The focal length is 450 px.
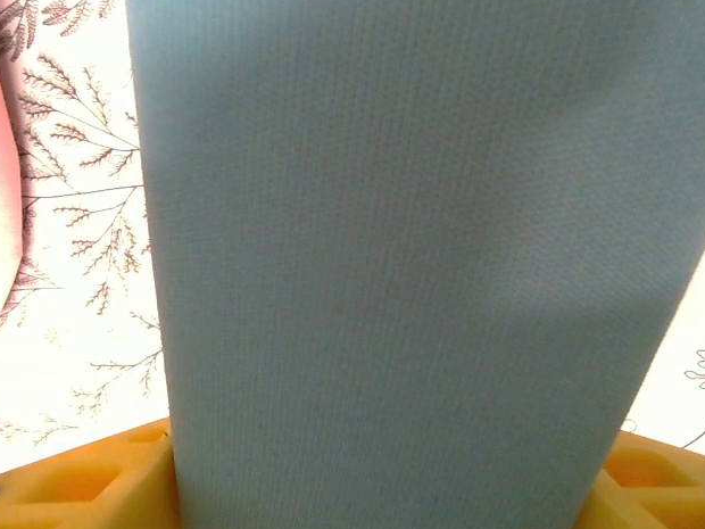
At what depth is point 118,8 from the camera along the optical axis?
15.1 cm

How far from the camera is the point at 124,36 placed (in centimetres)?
15.3

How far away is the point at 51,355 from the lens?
20.6 cm

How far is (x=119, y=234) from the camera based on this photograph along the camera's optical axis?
6.99 inches

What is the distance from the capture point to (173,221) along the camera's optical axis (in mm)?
53

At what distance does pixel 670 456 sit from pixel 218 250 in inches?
2.91

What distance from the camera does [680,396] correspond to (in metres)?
0.144

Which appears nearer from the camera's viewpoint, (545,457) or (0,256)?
(545,457)

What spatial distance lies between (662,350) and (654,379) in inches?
0.41

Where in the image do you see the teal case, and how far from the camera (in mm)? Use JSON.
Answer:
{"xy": [404, 251], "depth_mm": 51}

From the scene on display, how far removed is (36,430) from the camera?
224mm

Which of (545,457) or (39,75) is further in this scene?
(39,75)

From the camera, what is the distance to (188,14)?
45 mm

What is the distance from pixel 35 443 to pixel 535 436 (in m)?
0.262

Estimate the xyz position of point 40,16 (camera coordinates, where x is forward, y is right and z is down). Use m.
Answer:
(0.159, -0.113, -0.090)

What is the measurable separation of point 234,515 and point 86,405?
0.604 ft

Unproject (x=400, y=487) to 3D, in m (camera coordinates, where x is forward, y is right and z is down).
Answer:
(0.061, 0.007, 0.030)

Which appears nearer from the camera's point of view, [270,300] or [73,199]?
[270,300]
